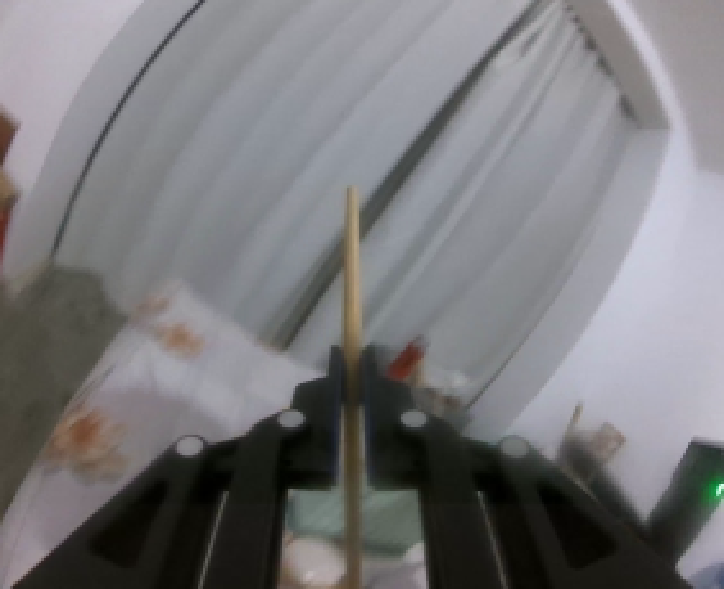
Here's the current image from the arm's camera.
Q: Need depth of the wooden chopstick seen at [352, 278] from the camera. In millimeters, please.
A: About 145 mm from the camera.
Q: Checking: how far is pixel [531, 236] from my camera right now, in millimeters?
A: The camera is 1391 mm from pixel [531, 236].
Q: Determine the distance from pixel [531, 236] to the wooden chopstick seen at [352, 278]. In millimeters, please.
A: I'd say 1512 mm.
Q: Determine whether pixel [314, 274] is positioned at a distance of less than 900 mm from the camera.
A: Nope
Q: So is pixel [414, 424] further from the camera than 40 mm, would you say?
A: Yep
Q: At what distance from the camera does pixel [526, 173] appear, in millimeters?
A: I'd say 1257 mm.
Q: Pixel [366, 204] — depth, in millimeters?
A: Roughly 1115 mm from the viewpoint.
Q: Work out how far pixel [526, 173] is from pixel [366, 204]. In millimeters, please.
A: Straight line: 771 mm.
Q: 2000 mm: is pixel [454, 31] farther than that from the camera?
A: Nope
